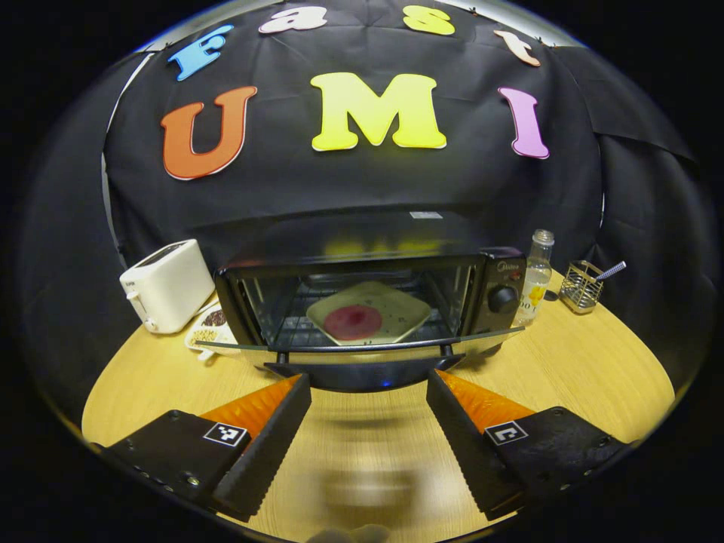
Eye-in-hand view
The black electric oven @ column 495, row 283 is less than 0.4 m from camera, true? yep
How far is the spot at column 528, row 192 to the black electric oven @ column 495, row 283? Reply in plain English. Somewhere around 0.540 m.
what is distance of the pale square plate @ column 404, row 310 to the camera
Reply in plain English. 0.327 m.
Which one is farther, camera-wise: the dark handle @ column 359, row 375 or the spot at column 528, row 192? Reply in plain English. The farther one is the spot at column 528, row 192.
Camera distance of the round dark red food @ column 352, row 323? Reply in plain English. 0.313 m, roughly.
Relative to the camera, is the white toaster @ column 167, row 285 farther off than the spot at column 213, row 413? yep
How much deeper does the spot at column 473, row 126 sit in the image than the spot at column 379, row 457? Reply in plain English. The spot at column 473, row 126 sits 0.285 m further back.
